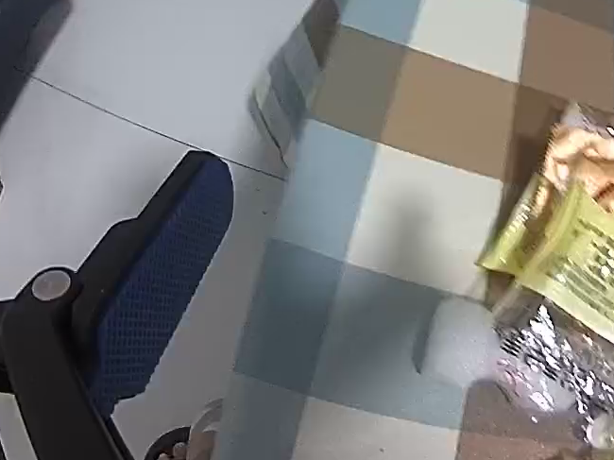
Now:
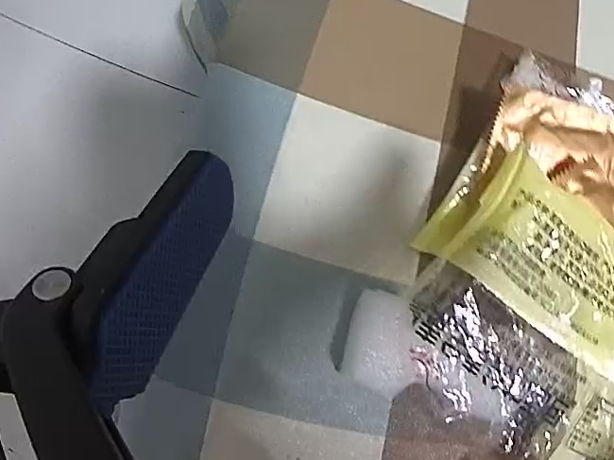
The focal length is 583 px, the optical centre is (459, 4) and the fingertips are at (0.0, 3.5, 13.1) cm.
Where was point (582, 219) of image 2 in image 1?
out of view
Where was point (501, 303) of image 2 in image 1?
[571, 317]
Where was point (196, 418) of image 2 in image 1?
[292, 415]
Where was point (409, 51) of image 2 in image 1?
[471, 106]
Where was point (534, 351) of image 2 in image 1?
[602, 356]
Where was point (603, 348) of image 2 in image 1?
out of view
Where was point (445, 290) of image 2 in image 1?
[523, 310]
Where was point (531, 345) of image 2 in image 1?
[599, 350]
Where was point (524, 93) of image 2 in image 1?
[570, 133]
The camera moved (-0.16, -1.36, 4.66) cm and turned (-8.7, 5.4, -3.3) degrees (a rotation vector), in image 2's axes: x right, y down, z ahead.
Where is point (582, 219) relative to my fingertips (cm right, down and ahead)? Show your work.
Match in image 1: out of view, so can't triangulate
Depth by eye ≈ 19.6 cm
Right of the camera ≈ 4.4 cm
Down from the camera ≈ 7.7 cm
From the fingertips = (right, down, depth) - fingertips = (4.4, 7.7, 19.6) - (0.0, 3.5, 13.1) = (4.4, 4.2, 6.5) cm
Would the fingertips close on that exact spot? no
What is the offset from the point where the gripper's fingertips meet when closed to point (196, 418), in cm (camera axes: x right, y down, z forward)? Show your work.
Match in image 1: (292, 415)
Lens distortion: too large to triangulate
Depth by eye ≈ 14.2 cm
Right of the camera ≈ -8.7 cm
Down from the camera ≈ 13.7 cm
From the fingertips = (right, down, depth) - fingertips = (-8.7, 13.7, 14.2) - (0.0, 3.5, 13.1) = (-8.7, 10.2, 1.1) cm
Would the fingertips close on that exact spot? no
